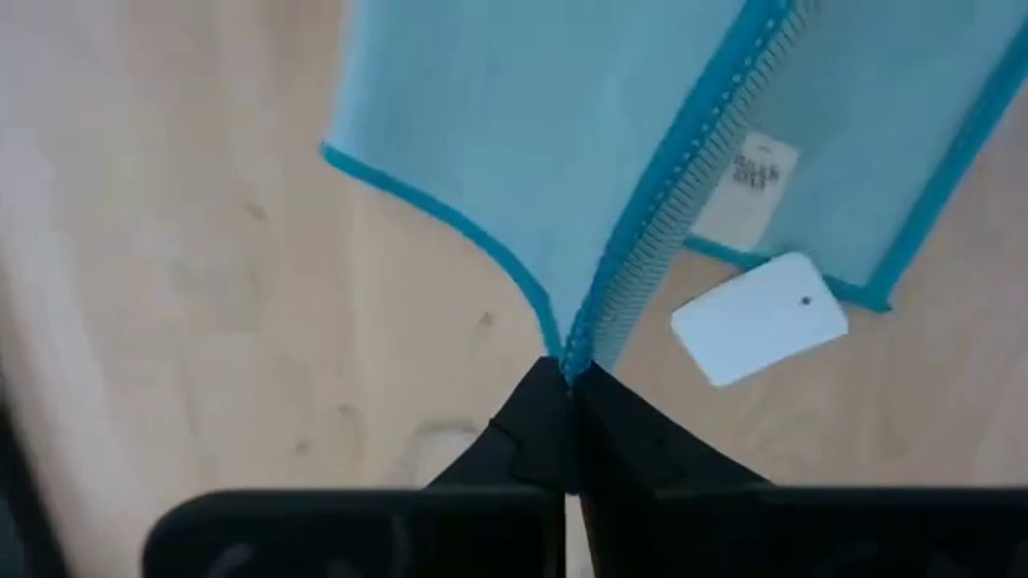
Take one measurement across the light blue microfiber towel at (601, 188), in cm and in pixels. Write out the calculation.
Actual span ≈ 18.3 cm
Opposite edges: (381, 188), (951, 188)
Span in pixels = 951 − 381 = 570 px
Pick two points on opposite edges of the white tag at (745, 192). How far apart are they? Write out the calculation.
Actual span ≈ 3.5 cm
Opposite edges: (721, 242), (772, 140)
Span in pixels = √((772 − 721)² + (242 − 140)²) = 114 px
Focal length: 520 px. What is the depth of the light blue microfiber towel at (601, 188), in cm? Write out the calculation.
Distance from the camera = focal length × actual span ÷ span in pixels = 520 × 18.3 ÷ 570 = 16.7 cm
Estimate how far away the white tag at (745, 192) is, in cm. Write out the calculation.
Distance from the camera = focal length × actual span ÷ span in pixels = 520 × 3.5 ÷ 114 = 16.0 cm
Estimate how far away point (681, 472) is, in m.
0.06
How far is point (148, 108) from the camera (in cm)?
19.8
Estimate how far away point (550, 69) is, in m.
0.16
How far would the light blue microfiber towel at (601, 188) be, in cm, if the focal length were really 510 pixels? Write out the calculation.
Distance from the camera = focal length × actual span ÷ span in pixels = 510 × 18.3 ÷ 570 = 16.4 cm
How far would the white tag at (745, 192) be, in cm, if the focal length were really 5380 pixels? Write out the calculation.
Distance from the camera = focal length × actual span ÷ span in pixels = 5380 × 3.5 ÷ 114 = 165.2 cm
